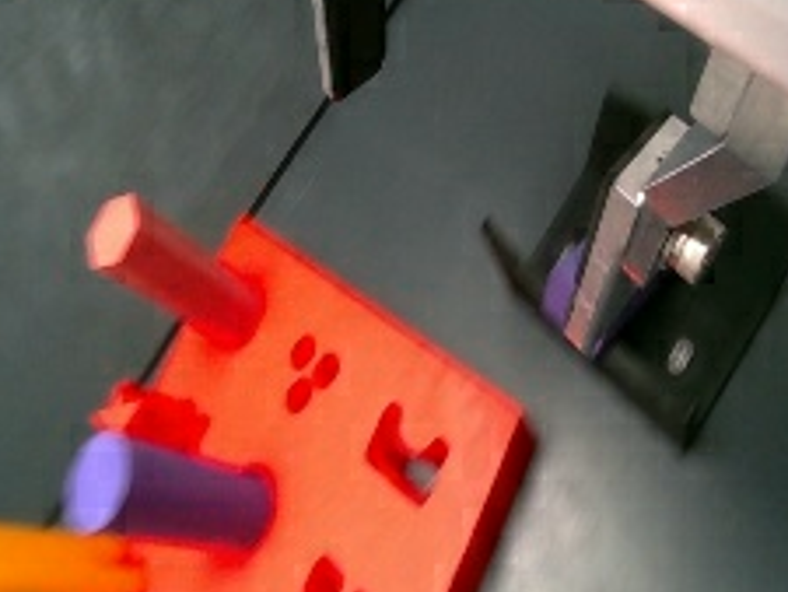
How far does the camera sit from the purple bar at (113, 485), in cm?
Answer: 22.9cm
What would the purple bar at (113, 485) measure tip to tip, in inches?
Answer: 4.0in
